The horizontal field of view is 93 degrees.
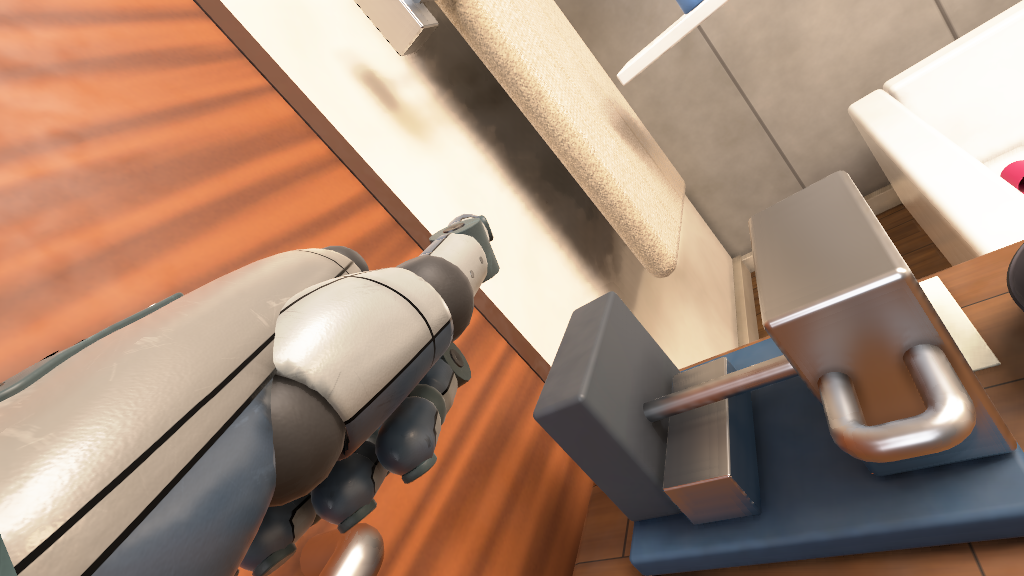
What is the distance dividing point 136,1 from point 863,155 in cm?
226.1

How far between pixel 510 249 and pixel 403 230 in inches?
17.19

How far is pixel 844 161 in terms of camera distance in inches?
75.69

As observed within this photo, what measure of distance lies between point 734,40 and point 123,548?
220.7 centimetres

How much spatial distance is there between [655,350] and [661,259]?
2.156 ft

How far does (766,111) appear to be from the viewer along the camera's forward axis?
1918mm

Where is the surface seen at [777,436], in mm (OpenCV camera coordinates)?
(195, 109, 355)

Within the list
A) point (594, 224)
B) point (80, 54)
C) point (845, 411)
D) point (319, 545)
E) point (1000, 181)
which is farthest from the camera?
point (594, 224)

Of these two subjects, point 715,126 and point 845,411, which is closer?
point 845,411

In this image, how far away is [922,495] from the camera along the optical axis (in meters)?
0.263

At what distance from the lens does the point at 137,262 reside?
355 millimetres

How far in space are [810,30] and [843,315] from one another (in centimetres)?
199.2

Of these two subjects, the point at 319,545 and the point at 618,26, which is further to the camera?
the point at 618,26

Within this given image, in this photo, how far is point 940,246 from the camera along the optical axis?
1370 mm

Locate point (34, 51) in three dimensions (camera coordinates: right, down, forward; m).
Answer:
(-0.365, -0.181, 0.369)

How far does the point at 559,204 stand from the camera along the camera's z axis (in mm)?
1239

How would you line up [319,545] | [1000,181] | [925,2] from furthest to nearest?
[925,2], [1000,181], [319,545]

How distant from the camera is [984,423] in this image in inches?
9.60

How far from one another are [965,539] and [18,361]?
535mm

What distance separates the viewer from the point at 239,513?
0.061 meters

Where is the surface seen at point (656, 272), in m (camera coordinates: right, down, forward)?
(0.321, -0.034, 1.074)

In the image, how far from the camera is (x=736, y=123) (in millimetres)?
1975

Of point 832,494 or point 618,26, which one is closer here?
point 832,494
